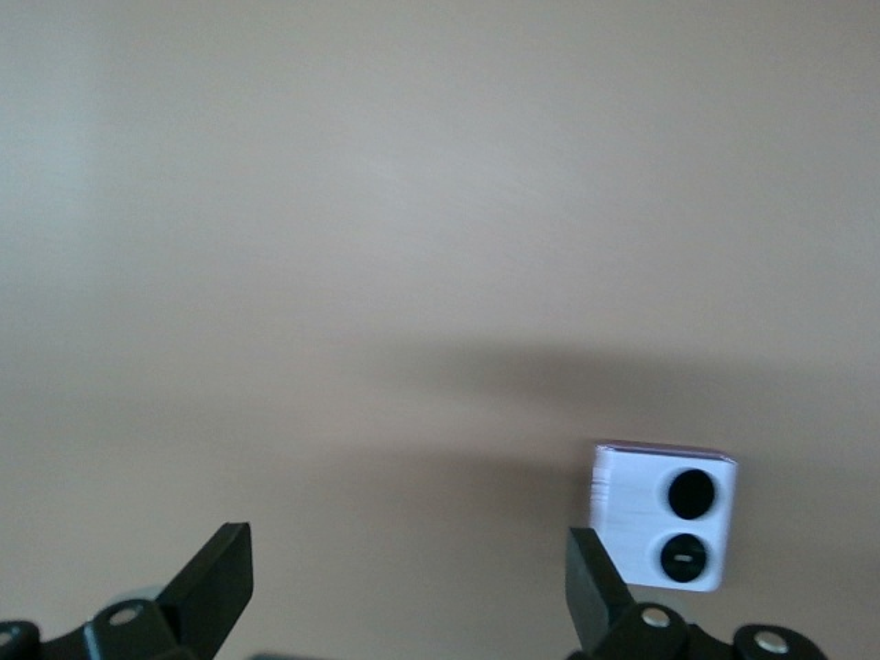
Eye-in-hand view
1. tcp to the phone near (666, 517) along the approach axis, how far
Report lengths in cm.
~14.0 cm
2. Tell me which way, left or right, the TCP should go for the phone near (666, 517).
Right
